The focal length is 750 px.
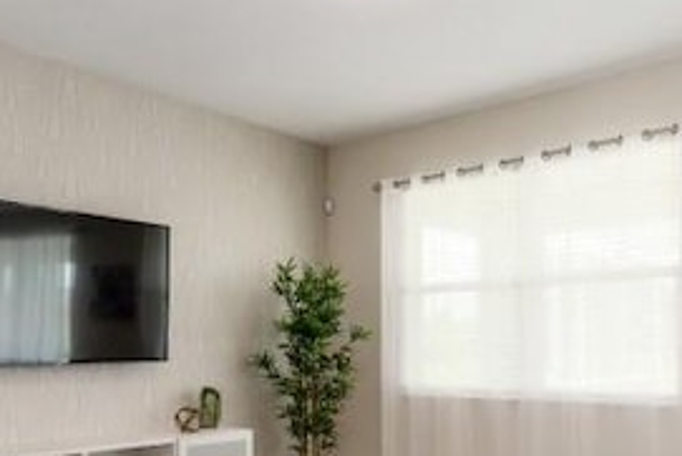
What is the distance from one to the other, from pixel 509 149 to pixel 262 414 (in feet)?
7.43

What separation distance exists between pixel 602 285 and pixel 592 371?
0.47 metres

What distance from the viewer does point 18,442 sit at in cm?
351

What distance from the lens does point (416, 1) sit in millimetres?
3408

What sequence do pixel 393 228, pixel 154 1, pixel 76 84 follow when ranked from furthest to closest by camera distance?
1. pixel 393 228
2. pixel 76 84
3. pixel 154 1

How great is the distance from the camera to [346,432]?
17.1ft

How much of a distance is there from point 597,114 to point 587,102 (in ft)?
0.32

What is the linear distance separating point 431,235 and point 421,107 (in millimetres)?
793

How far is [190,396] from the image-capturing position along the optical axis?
14.4 feet

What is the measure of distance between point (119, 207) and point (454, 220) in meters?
2.05

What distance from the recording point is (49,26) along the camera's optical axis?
3545 mm

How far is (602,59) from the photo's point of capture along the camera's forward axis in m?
4.13

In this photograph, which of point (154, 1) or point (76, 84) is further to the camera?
point (76, 84)

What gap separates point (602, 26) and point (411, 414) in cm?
250

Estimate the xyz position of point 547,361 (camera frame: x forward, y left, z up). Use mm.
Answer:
(4330, -1167, -778)

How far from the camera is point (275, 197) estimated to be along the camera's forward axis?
5.17 m

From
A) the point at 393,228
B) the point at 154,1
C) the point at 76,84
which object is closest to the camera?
the point at 154,1

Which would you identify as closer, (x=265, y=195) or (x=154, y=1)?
(x=154, y=1)

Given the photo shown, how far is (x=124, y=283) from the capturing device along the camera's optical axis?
402 centimetres

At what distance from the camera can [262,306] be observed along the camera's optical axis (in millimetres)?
4961

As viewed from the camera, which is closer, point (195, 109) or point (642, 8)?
point (642, 8)

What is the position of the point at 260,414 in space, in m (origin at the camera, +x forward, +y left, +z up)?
(4.84, 0.54, -1.25)

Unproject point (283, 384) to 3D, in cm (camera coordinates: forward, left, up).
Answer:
(480, 39, -103)
